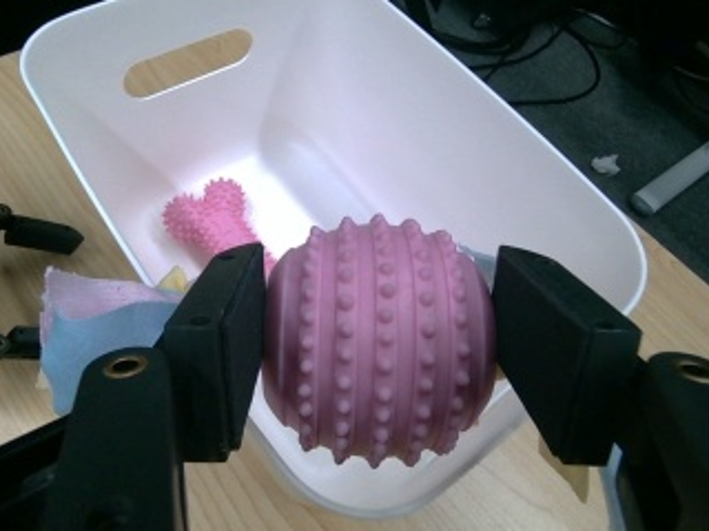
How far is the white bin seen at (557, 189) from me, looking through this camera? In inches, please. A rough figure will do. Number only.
9
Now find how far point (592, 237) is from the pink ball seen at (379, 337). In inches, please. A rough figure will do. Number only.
7
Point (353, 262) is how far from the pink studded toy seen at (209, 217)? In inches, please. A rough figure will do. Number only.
9
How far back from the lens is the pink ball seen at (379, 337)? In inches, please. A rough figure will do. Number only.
4
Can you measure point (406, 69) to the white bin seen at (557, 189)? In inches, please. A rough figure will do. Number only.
4
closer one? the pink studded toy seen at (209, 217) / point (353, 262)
point (353, 262)
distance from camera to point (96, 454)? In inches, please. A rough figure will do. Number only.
2
